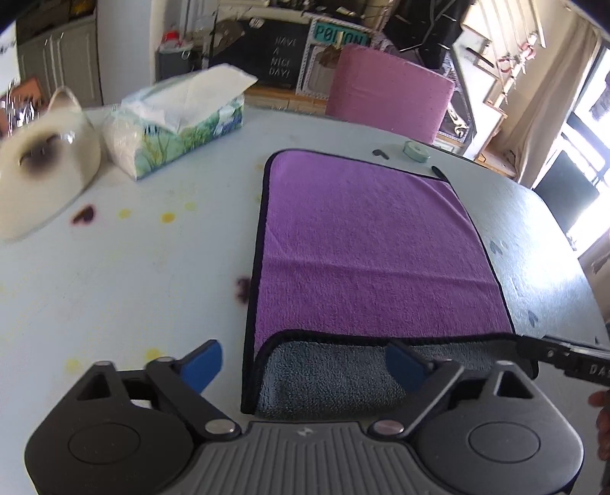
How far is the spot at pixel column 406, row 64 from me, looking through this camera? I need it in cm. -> 121.6
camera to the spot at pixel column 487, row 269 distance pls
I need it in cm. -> 30.7
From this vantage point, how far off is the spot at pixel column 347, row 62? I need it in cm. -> 123.7
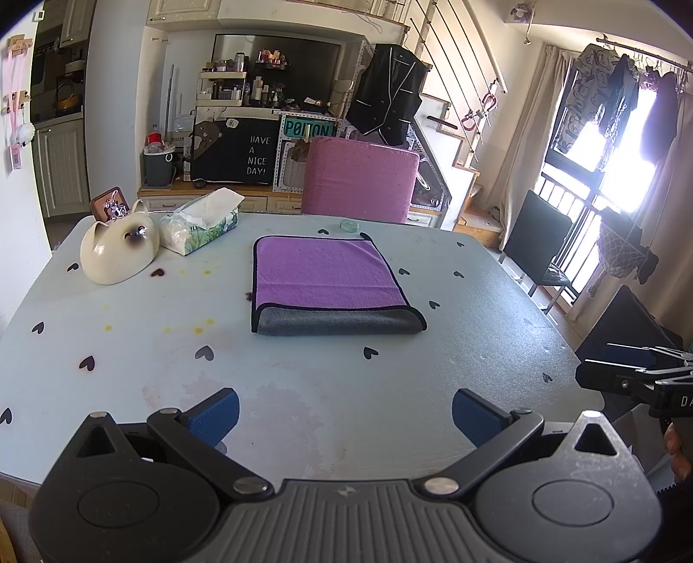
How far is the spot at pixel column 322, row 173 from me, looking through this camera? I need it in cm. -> 187.9
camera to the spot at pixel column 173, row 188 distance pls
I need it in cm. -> 197.0
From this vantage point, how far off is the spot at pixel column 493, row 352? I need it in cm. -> 57.3
